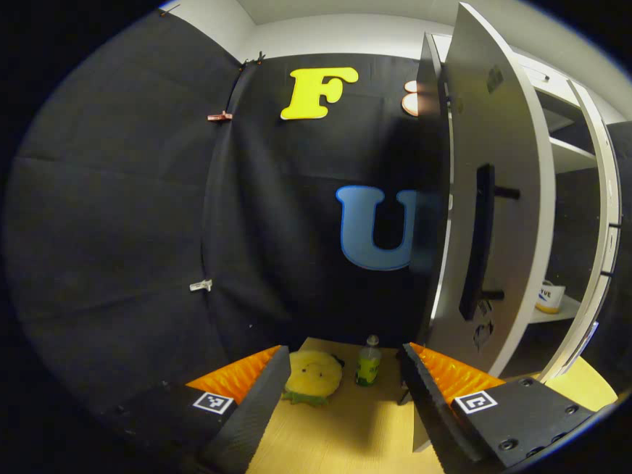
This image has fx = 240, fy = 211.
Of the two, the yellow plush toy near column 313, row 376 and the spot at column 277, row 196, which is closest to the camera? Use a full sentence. In this photo, of the yellow plush toy near column 313, row 376 and the spot at column 277, row 196, the one closer to the camera is the yellow plush toy near column 313, row 376.
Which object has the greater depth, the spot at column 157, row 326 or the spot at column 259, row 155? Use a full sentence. Comparing the spot at column 259, row 155 and the spot at column 157, row 326, the more distant object is the spot at column 259, row 155.
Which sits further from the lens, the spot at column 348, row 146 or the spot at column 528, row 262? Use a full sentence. Between the spot at column 348, row 146 and the spot at column 528, row 262, the one that lies farther from the camera is the spot at column 348, row 146.
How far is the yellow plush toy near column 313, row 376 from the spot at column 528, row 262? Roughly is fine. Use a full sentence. In the real scene, the yellow plush toy near column 313, row 376 and the spot at column 528, row 262 are separated by 53 cm, point to point.
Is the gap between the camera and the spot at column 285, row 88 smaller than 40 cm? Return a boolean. false
